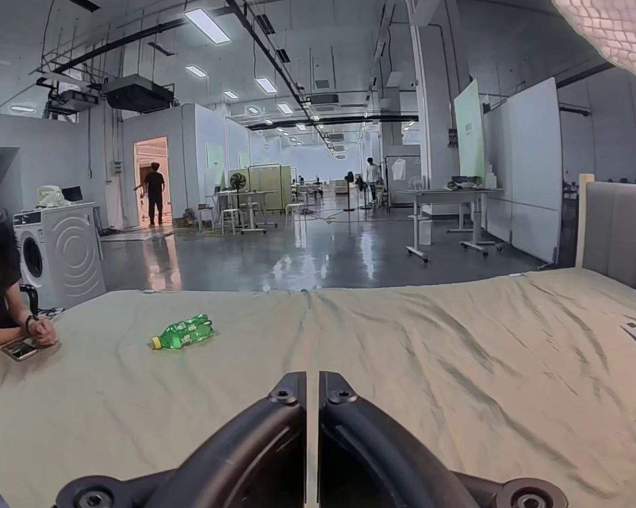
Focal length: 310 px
> When you look at this picture and think about how far things are from the camera, which would you say is nearer, point 389,283 or point 63,173?
point 389,283
> How far off is point 100,162 from whoever took this picture (meters)?
5.94 m
> Which of point 119,234 and point 141,284 is the camera farther from?
point 119,234
> Depth comparison between point 56,118 and point 466,350: which is farther?
point 56,118
